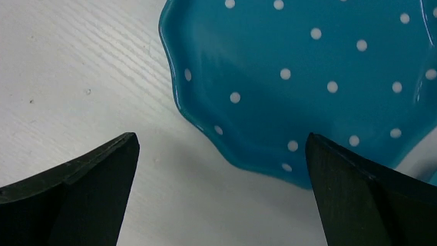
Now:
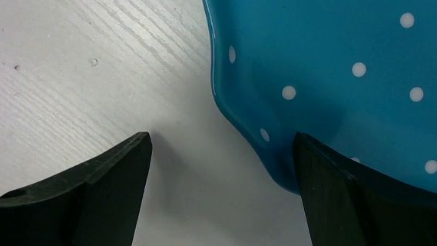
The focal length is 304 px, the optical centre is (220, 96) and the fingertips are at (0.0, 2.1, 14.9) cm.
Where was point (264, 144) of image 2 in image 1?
[219, 137]
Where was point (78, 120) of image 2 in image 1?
[80, 136]
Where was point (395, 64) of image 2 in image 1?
[312, 66]
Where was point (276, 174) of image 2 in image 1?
[232, 159]
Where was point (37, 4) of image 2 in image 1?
[43, 54]
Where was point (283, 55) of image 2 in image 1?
[227, 70]
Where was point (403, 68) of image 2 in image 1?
[319, 68]
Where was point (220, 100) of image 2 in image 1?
[182, 109]
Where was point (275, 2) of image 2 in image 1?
[215, 33]
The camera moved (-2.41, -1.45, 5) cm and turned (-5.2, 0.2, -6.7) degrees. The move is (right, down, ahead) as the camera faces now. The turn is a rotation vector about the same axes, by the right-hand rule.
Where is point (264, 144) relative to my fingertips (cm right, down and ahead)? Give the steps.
Match in image 1: (219, 137)
Lens distortion: small
With the camera's turn undone = (219, 137) rotated by (5.2, -0.2, 6.7) degrees = (215, 109)
Disparity in x = 215 - 264 = -49 px
Pixels from centre = 215 - 220 = -5 px
Depth = (focal length · move right - pixels from centre · move ahead) / disparity = (304 · (-2.41) - (-5) · 5) / (-49) = (-732.64 - (-25)) / (-49) = -707.64 / (-49) = 14.4 cm
Right of the camera = (x - centre x) · depth / focal length = (264 - 220) · 14.4 / 304 = 2.1 cm
Down from the camera = (y - centre y) · depth / focal length = (144 - 96) · 14.4 / 304 = 2.3 cm
From the fingertips = (right, down, depth) - fingertips = (2.1, 2.3, 14.4) - (0.0, 2.1, 14.9) = (2.1, 0.2, -0.5) cm
Would closing now pinch that exact spot? maybe
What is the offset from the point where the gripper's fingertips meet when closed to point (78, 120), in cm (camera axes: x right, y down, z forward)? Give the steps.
Match in image 1: (80, 136)
Lens distortion: small
With the camera's turn undone = (80, 136) rotated by (5.2, -0.2, 6.7) degrees = (77, 92)
Disparity in y = 92 - 120 = -28 px
Pixels from centre = 92 - 96 = -4 px
Depth = (focal length · move down - pixels from centre · move ahead) / disparity = (304 · (-1.45) - (-4) · 5) / (-28) = (-440.8 - (-20)) / (-28) = -420.8 / (-28) = 15.0 cm
Right of the camera = (x - centre x) · depth / focal length = (78 - 220) · 15.0 / 304 = -7.0 cm
Down from the camera = (y - centre y) · depth / focal length = (120 - 96) · 15.0 / 304 = 1.2 cm
From the fingertips = (right, down, depth) - fingertips = (-7.0, 1.2, 15.0) - (0.0, 2.1, 14.9) = (-7.0, -0.9, 0.1) cm
Would closing now pinch that exact spot? no
